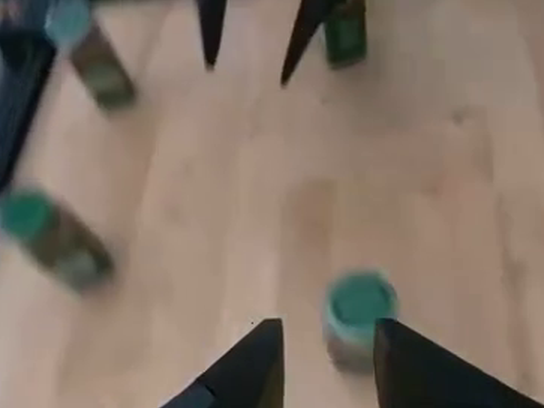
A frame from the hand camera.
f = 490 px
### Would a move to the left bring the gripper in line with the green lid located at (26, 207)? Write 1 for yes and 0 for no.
1

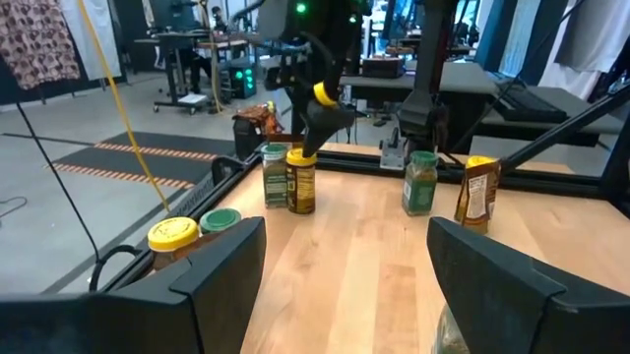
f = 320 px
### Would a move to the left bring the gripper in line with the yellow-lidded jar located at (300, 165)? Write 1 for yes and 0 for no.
1

